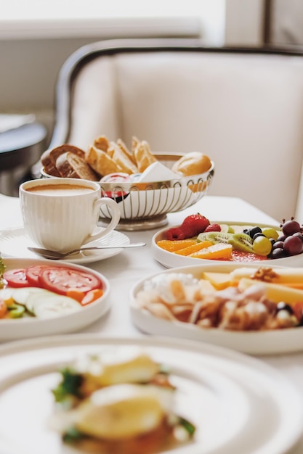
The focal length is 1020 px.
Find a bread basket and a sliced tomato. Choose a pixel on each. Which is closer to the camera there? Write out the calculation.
Bread basket: at (153, 196), depth ≈ 128.6 cm
Sliced tomato: at (67, 280), depth ≈ 103.7 cm
Compare the depths: 103.7 < 128.6
Closer: sliced tomato
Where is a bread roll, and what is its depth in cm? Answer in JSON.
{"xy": [55, 154], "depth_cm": 139.9}
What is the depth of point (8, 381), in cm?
84.2
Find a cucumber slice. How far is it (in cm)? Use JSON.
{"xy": [51, 304], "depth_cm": 97.9}
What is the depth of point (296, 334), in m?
0.919
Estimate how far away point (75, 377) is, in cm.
78.0
